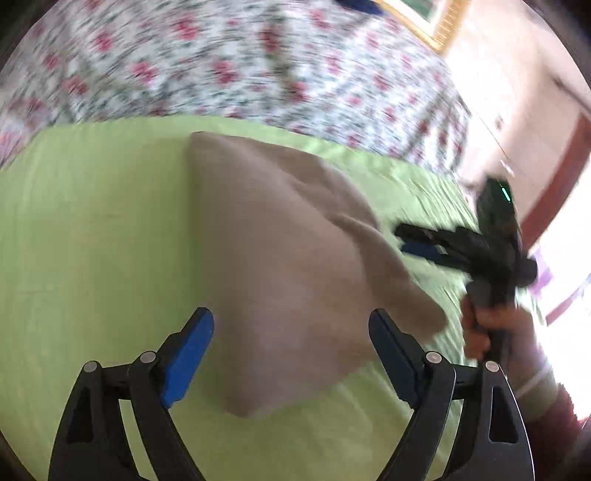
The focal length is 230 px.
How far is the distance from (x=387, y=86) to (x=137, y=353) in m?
0.651

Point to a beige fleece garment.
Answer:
(281, 259)

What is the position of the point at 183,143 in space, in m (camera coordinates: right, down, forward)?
(-0.162, -0.158, 0.290)

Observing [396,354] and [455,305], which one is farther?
[455,305]

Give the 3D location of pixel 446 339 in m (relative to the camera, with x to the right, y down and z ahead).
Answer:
(0.211, 0.123, 0.238)

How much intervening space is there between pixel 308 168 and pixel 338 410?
0.282 metres

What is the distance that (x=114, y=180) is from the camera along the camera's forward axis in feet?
0.700

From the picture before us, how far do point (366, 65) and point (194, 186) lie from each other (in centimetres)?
44.1

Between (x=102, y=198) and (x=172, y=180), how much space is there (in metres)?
0.095

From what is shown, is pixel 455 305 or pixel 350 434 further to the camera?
pixel 455 305

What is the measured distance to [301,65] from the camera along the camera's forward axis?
0.310m

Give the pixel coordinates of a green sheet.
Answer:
[92,222]

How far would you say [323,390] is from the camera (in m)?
0.170

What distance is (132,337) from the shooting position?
0.142 meters

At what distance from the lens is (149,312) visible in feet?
0.531

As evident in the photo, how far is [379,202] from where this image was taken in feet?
1.272

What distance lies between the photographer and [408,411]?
0.553ft

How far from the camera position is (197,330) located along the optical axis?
3.52 inches

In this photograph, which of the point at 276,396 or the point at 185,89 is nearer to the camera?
the point at 276,396
